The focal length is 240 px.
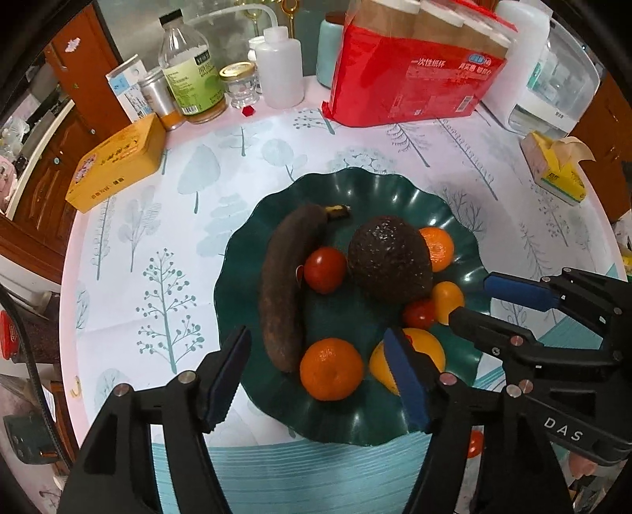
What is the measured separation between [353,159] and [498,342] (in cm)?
23.9

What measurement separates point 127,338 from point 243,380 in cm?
15.0

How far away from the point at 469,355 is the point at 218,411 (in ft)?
0.646

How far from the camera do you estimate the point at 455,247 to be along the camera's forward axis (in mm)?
201

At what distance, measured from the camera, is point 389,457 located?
15.8cm

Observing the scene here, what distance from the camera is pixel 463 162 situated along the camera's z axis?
0.860 ft

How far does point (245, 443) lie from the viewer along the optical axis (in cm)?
16.5

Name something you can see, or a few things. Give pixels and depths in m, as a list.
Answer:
- green plate (395,190): 0.219 m

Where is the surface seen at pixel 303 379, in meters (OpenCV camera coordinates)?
(-0.008, 0.076, 0.155)

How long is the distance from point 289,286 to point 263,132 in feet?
0.736

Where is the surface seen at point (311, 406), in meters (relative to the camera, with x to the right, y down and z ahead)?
(-0.003, 0.106, 0.165)

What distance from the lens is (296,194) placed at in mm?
216

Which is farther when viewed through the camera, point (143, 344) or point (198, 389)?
point (143, 344)

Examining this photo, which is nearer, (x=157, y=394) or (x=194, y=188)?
(x=157, y=394)

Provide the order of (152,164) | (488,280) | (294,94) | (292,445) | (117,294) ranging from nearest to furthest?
(488,280), (292,445), (117,294), (152,164), (294,94)

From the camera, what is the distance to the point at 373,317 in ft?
0.643

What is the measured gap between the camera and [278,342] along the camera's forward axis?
167 millimetres

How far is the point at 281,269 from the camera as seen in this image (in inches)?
7.04
